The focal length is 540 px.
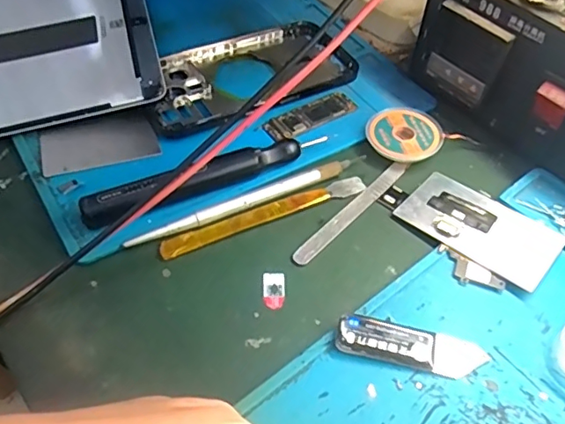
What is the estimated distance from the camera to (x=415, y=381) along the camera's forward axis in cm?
23.7

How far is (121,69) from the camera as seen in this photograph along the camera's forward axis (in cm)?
34.5

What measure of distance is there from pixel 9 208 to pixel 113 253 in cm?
6.9

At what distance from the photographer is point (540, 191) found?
0.309m

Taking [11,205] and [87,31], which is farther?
[87,31]

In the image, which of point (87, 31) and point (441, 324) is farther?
point (87, 31)

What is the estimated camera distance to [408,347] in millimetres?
243

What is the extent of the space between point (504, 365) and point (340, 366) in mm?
74

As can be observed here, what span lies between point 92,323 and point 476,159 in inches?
9.32

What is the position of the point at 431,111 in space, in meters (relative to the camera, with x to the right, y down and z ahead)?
(0.099, -0.067, 0.357)

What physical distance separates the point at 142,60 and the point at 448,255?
222 mm

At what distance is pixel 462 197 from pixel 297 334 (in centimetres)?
12.6

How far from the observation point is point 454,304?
0.862 feet

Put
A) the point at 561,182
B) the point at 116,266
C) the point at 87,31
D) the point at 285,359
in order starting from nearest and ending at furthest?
the point at 285,359 → the point at 116,266 → the point at 561,182 → the point at 87,31

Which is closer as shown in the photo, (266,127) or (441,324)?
(441,324)

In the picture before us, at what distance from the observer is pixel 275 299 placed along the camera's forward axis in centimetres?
26.4

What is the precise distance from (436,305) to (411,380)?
42mm

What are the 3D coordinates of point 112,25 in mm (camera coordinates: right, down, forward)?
(-117, -127, 370)

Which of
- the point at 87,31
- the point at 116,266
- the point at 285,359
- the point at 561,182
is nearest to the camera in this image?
the point at 285,359

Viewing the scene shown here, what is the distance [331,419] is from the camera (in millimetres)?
225

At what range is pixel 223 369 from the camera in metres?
0.238

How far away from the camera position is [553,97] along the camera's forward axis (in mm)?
283

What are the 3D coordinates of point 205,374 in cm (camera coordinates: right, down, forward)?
(-3.4, 7.1, 23.5)
